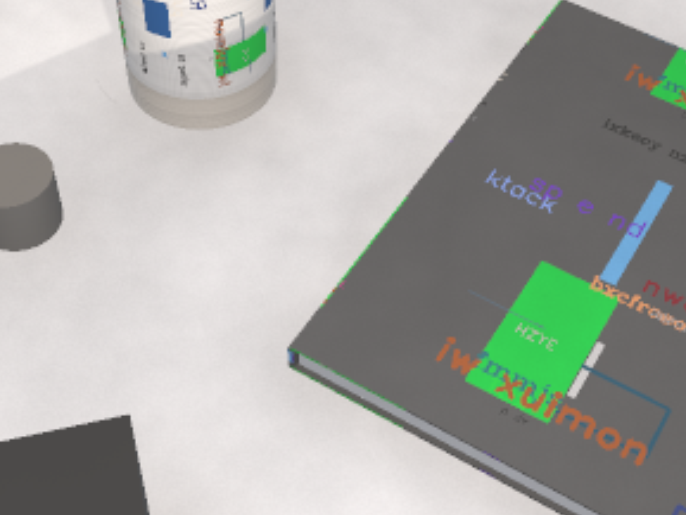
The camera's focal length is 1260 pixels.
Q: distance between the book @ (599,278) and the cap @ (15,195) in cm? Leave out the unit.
18
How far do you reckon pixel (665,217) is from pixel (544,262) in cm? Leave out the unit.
5
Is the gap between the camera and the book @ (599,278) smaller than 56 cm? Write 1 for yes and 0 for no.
1
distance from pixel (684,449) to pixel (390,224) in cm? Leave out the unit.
11
